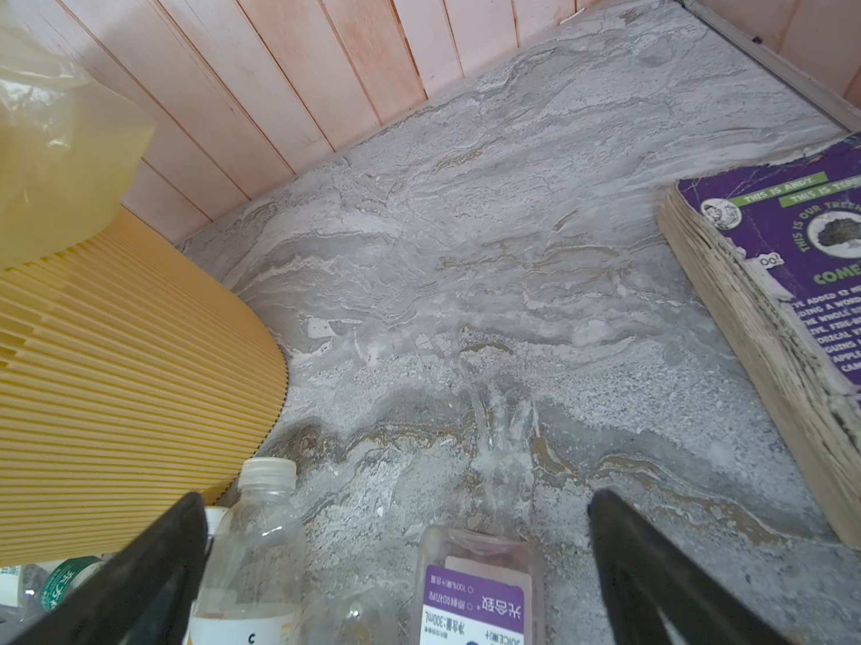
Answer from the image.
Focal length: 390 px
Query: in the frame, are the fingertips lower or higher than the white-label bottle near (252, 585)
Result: Higher
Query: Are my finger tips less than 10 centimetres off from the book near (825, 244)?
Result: No
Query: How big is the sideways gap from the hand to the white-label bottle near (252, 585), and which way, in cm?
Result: 11 centimetres left
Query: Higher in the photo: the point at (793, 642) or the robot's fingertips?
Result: The robot's fingertips
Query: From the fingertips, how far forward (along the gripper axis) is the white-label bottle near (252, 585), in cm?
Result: 11 centimetres
